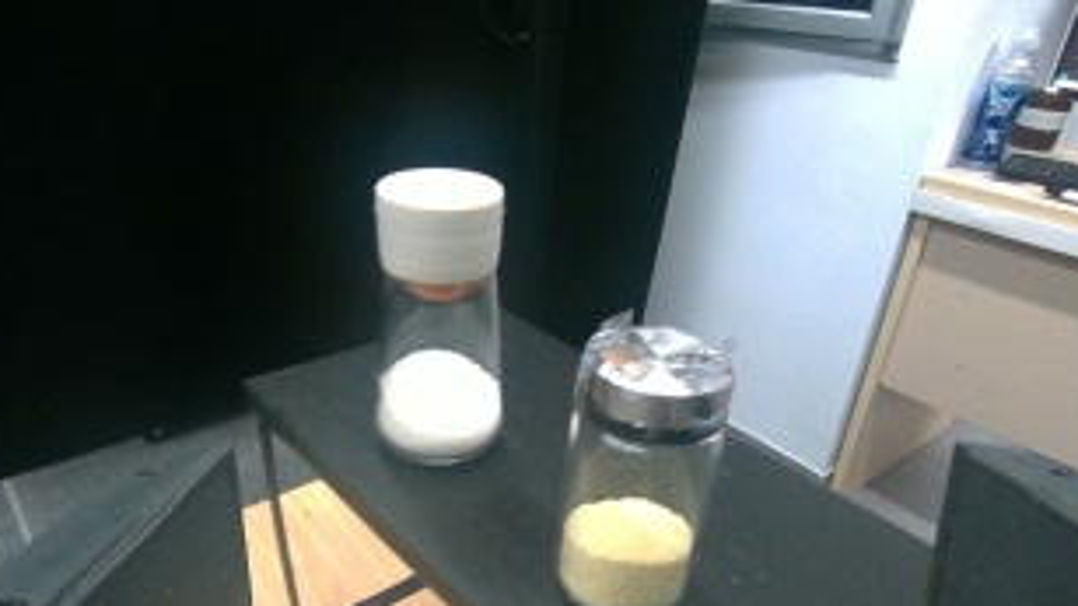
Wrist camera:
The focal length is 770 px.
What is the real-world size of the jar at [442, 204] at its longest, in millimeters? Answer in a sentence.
It measures roughly 139 millimeters.

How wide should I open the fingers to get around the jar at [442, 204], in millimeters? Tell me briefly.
52 millimeters or so.

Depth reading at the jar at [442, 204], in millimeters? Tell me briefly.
About 315 millimeters from the camera.

